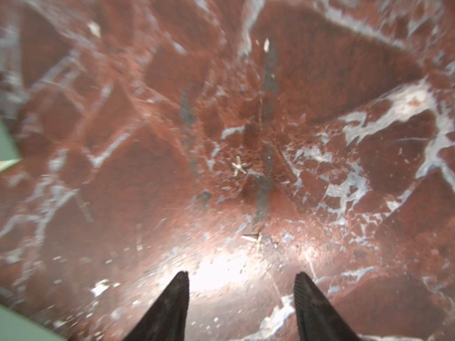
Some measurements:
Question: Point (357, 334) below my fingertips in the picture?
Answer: Yes.

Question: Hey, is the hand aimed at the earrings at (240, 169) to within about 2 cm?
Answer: No.

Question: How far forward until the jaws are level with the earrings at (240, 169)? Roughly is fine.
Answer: Still 5 cm.

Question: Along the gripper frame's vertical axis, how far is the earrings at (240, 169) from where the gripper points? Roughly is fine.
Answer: Move the gripper 3 cm up.

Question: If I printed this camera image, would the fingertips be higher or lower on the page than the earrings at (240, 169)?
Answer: In the camera image, the fingertips appear lower than the earrings at (240, 169).

